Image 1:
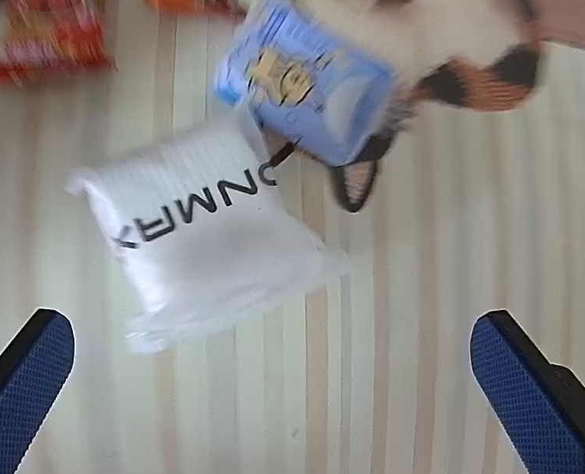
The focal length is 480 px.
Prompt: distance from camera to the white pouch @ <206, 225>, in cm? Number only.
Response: 22.9

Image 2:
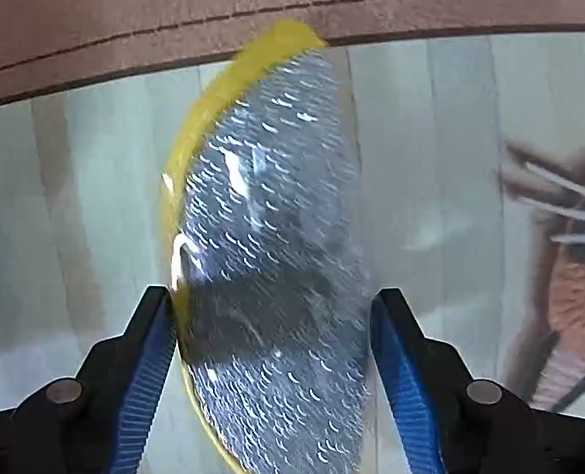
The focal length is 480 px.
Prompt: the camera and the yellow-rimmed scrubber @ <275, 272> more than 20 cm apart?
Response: no

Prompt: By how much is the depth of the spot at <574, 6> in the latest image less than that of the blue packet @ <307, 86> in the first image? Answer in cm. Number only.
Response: 16.3

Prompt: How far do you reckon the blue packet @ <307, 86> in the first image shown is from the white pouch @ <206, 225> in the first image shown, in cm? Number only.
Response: 10.2

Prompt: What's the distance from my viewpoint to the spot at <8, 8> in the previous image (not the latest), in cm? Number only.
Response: 22.4

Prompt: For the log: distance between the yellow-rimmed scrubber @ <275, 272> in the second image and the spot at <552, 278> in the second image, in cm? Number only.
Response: 8.0

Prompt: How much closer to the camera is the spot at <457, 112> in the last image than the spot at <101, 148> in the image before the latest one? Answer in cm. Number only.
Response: 15.3

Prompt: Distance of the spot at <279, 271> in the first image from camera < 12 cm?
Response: no

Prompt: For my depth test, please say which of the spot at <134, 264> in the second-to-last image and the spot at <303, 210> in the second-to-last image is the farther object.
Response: spot at <303, 210> in the second-to-last image

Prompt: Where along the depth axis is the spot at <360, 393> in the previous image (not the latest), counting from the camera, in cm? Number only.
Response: 30.6

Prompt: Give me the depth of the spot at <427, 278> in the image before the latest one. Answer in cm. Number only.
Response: 31.8

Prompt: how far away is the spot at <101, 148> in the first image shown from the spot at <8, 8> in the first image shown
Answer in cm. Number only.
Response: 10.7

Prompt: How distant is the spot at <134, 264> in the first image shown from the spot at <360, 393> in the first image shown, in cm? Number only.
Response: 17.2

